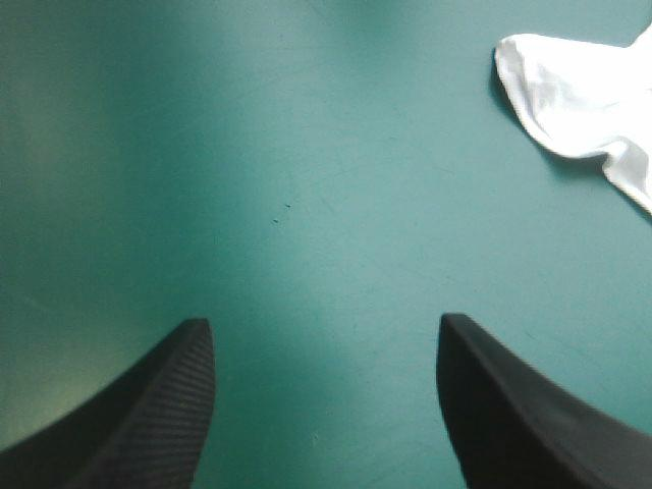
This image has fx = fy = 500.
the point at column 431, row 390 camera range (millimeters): 318
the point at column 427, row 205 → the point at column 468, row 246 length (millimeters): 39
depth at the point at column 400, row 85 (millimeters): 373
